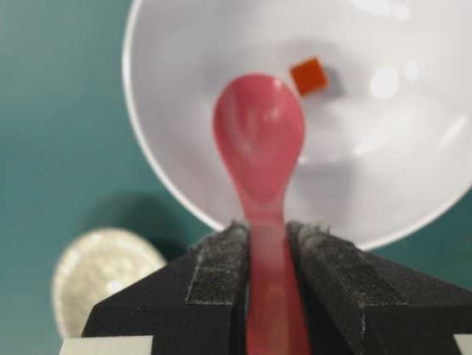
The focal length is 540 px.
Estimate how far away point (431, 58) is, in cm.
24.4
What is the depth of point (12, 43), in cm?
30.4
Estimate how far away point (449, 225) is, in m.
0.274
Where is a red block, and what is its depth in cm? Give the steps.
Location: (307, 74)
Endpoints: (303, 62), (315, 91)
Apparent span = √((315 − 303)² + (91 − 62)²) = 31 px
Real span ≈ 1.5 cm
Distance from the camera = focal length × real span ÷ apparent span = 540 × 1.5 ÷ 31 = 26.1 cm
